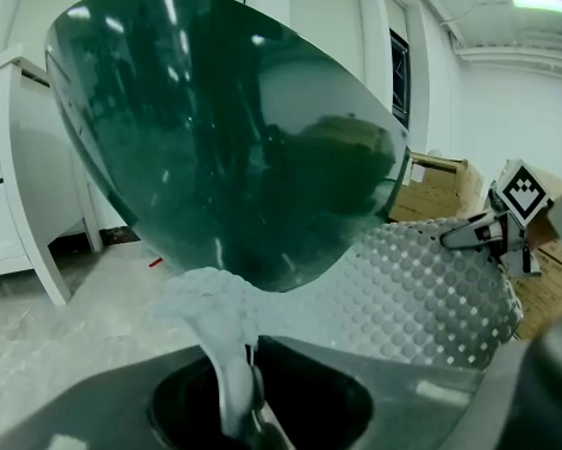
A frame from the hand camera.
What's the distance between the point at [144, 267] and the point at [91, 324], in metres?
approx 0.303 metres
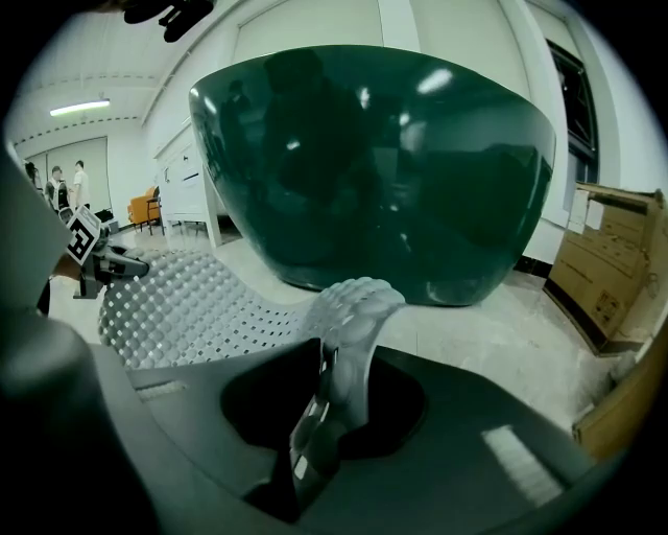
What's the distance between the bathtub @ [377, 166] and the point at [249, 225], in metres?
approx 0.315 metres
